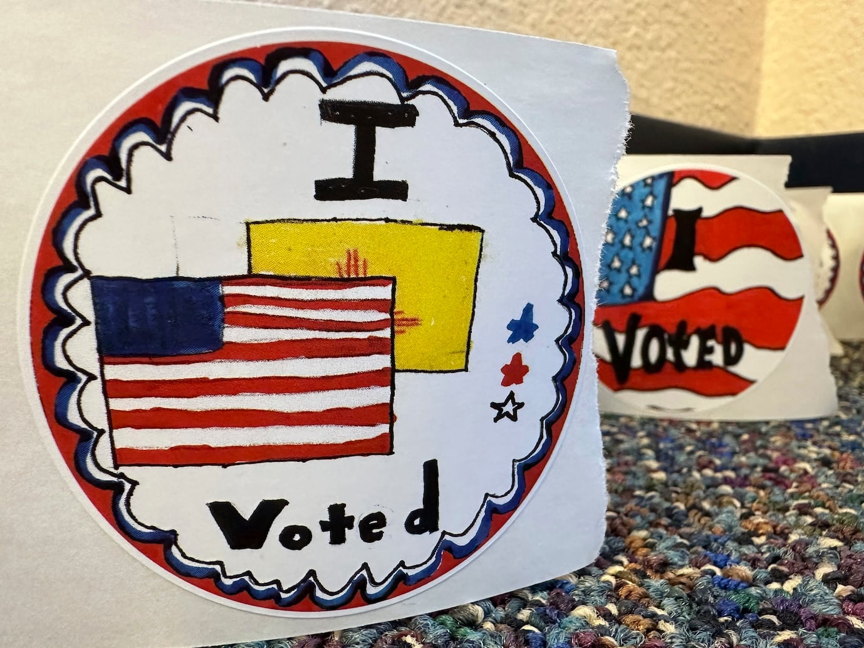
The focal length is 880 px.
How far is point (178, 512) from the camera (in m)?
0.115
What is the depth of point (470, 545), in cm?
12.5
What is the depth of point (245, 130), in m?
0.110
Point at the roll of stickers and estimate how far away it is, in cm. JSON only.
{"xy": [709, 294], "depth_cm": 19.1}
